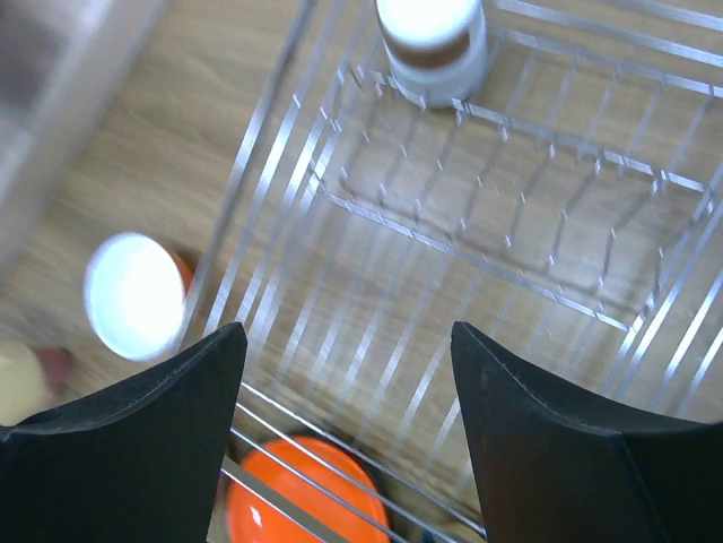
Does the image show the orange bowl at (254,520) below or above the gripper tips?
below
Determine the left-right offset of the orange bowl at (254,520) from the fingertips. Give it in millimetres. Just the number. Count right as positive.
-94
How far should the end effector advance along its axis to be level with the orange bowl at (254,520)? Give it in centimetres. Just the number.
0.6
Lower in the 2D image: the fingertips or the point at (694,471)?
the point at (694,471)
